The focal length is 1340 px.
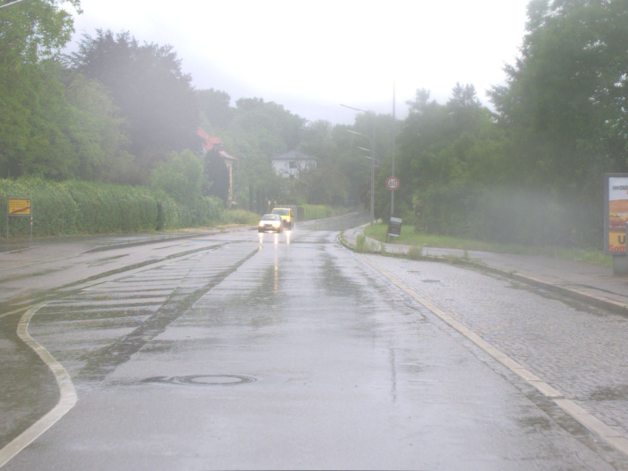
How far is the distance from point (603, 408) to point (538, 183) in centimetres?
4777

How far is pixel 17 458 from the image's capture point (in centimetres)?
826

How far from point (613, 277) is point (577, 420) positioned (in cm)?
2052

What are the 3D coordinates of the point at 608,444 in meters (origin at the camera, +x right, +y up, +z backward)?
(2.01, -1.42, -9.18)

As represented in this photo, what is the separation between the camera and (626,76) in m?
42.8

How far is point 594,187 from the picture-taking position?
159ft

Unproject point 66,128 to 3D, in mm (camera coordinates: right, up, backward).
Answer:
(-12399, 5316, -67332)

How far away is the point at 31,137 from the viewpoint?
6415 cm

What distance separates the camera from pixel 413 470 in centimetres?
806

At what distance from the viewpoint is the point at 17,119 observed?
2530 inches

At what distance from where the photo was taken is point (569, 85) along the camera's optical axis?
4412 cm

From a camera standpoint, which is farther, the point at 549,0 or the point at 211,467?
the point at 549,0

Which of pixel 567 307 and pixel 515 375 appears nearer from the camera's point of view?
pixel 515 375

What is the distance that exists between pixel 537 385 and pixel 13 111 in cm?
6046

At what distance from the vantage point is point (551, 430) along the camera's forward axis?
9.69 metres

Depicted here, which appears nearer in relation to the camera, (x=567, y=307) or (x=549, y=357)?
(x=549, y=357)

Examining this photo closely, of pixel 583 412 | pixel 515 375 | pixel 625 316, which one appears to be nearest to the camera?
pixel 583 412

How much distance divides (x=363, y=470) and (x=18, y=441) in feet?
7.77

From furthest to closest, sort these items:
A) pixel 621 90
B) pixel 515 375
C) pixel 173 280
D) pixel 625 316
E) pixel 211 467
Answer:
pixel 621 90, pixel 173 280, pixel 625 316, pixel 515 375, pixel 211 467

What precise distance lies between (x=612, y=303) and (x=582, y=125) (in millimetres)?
21307

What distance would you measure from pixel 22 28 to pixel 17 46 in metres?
0.88

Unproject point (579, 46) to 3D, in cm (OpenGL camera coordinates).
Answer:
(862, 609, -4376)

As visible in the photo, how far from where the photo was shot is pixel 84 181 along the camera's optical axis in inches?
2569
